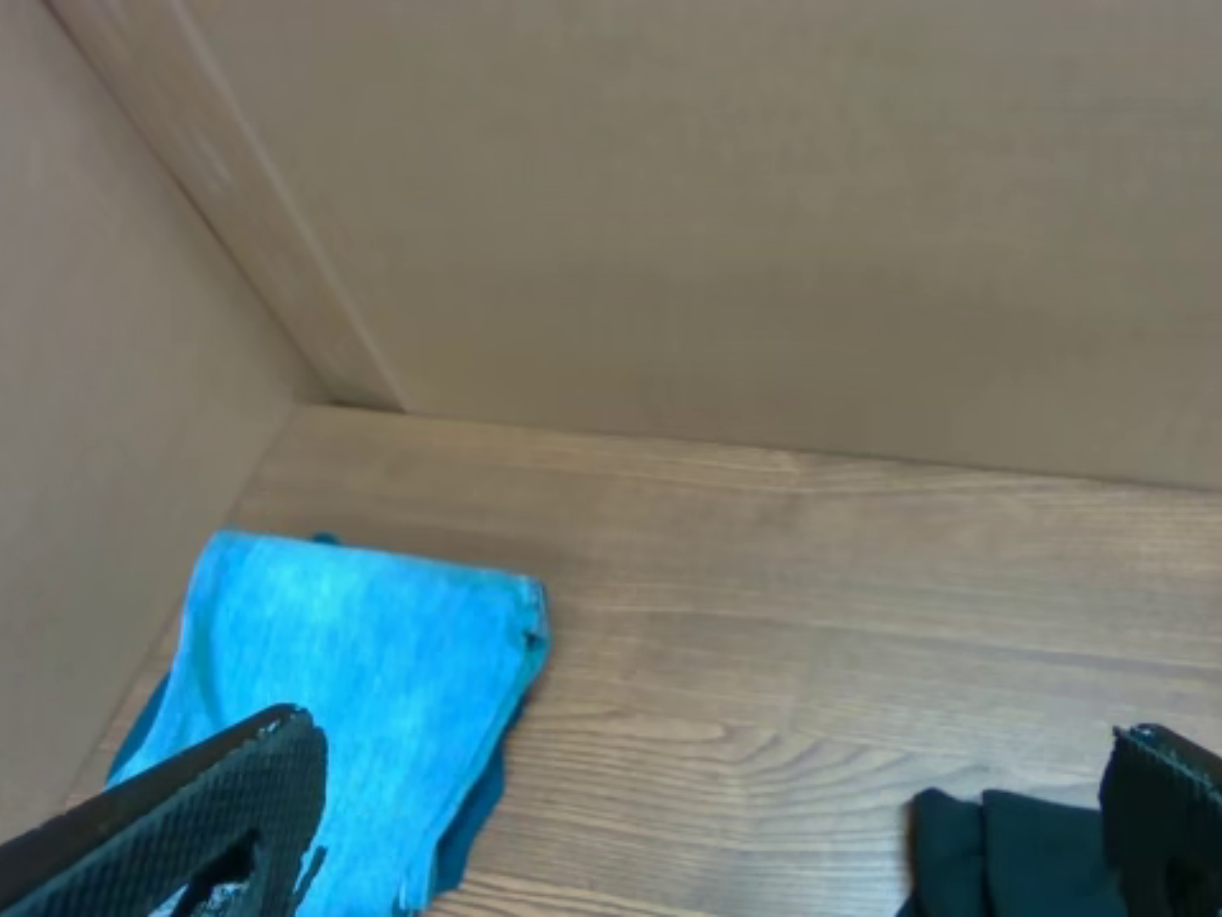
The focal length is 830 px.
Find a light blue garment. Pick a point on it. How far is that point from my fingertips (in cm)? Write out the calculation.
Where the fingertips would meet: at (713, 753), depth: about 9.5 cm
Light blue garment: at (393, 640), depth: about 55.5 cm
Forward = object depth - fingertip depth = 55.5 - 9.5 = 46.0 cm
Right of the fingertips: about -22.0 cm
Down from the fingertips: about 8.8 cm
Straight-line distance = sqrt(forward^2 + right^2 + down^2) = sqrt(46.0^2 + (-22.0)^2 + 8.8^2) = 51.7 cm
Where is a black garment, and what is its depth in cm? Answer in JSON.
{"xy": [1009, 849], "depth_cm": 52.3}
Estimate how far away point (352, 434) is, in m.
0.788
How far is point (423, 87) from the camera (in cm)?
50.1
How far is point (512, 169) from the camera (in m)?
0.540
